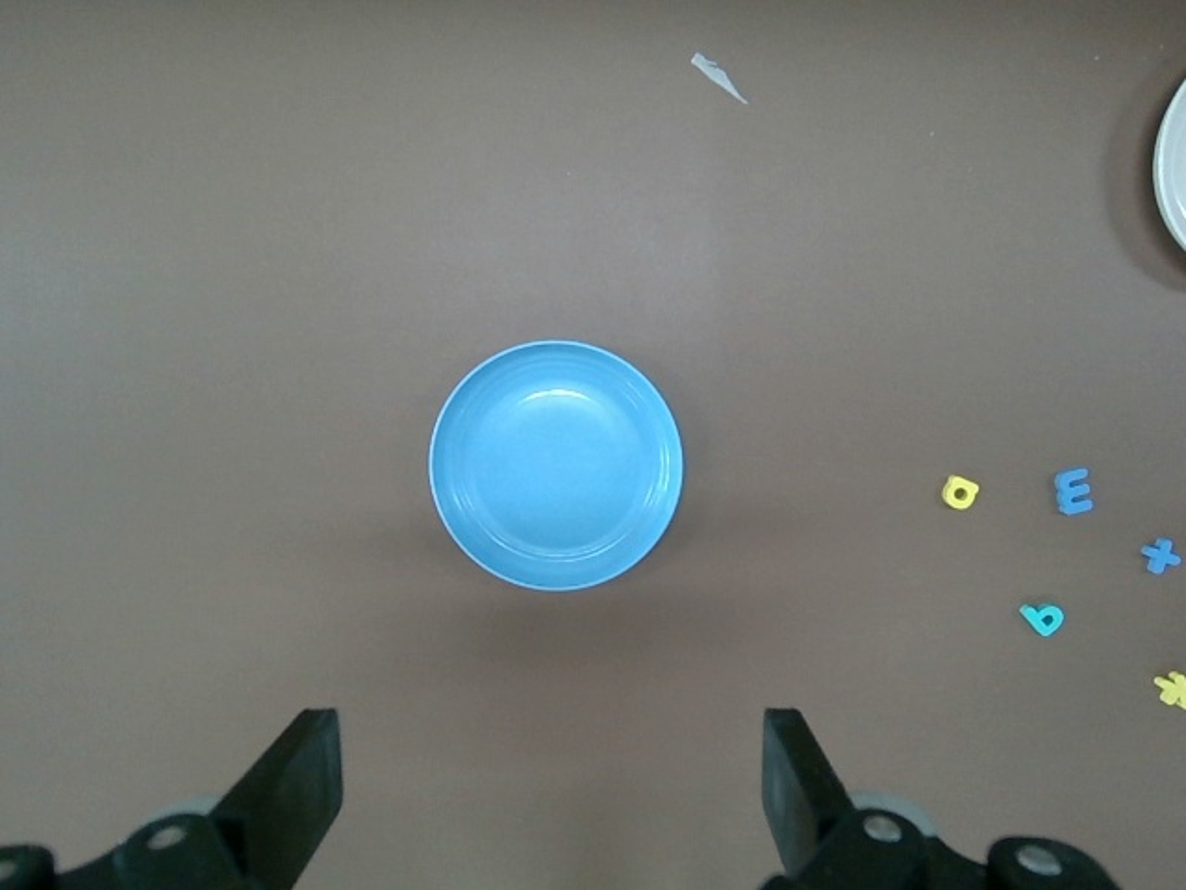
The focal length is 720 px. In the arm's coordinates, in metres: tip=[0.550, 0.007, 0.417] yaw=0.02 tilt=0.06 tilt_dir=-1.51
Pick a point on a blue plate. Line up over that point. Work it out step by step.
Blue plate: pixel (556, 466)
Where the gripper would land: (585, 451)
Error right in the image ≈ -0.022 m
Error up in the image ≈ -0.012 m
Image right, in the arm's axes = (cos(yaw), sin(yaw)) = (cos(0.02), sin(0.02)) = (1.000, 0.020)
Image up, in the arm's axes = (-sin(yaw), cos(yaw)) = (-0.020, 1.000)
Move = error right * image right + error up * image up = -0.022 * (1.000, 0.020) + (-0.012) * (-0.020, 1.000) = (-0.022, -0.012) m
New position = tip + move = (0.550, 0.007) + (-0.022, -0.012) = (0.528, -0.005) m
Distance to move = sqrt((-0.022)^2 + (-0.012)^2) = 0.025 m
Lined up before the move (within 0.02 m)? 0.025 >= 0.02, so no
